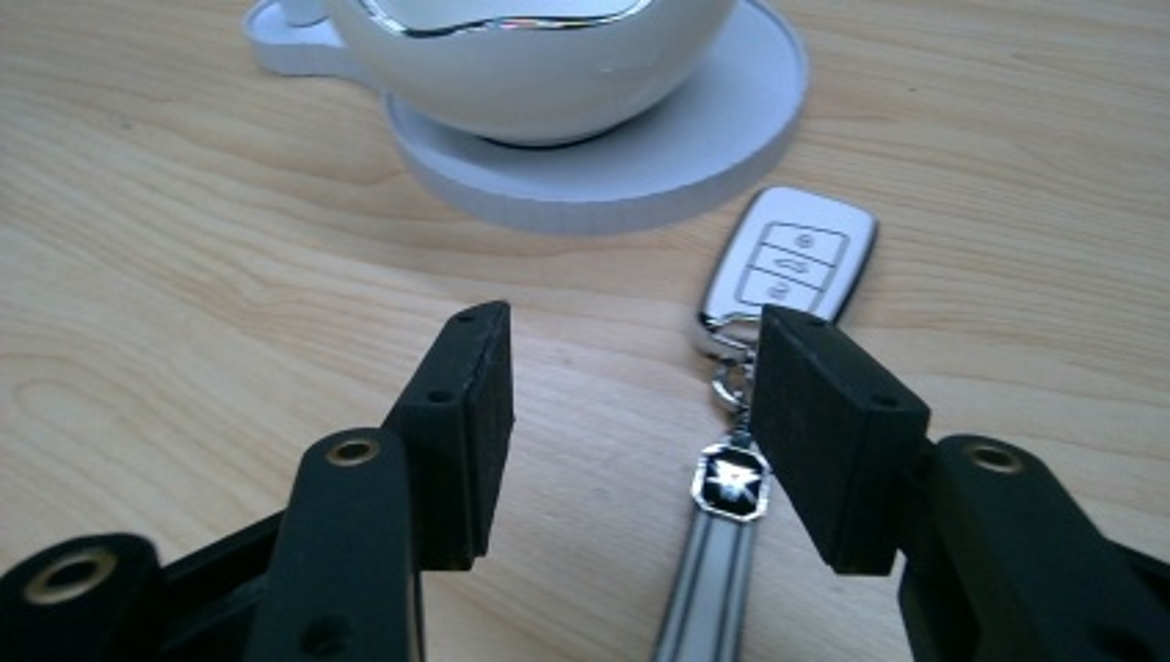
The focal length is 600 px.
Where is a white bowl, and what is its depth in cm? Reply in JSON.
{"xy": [531, 73], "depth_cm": 16.0}
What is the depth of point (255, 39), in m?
0.269
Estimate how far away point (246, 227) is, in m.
0.219
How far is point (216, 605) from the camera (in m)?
0.063
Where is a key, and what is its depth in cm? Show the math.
Pixel: (801, 241)
Opposite edges: (724, 251), (840, 309)
Apparent size = √((840 − 724)² + (309 − 251)²) = 130 px
Real size ≈ 3.5 cm
Distance from the camera = focal length × real size ÷ apparent size = 600 × 3.5 ÷ 130 = 16.2 cm
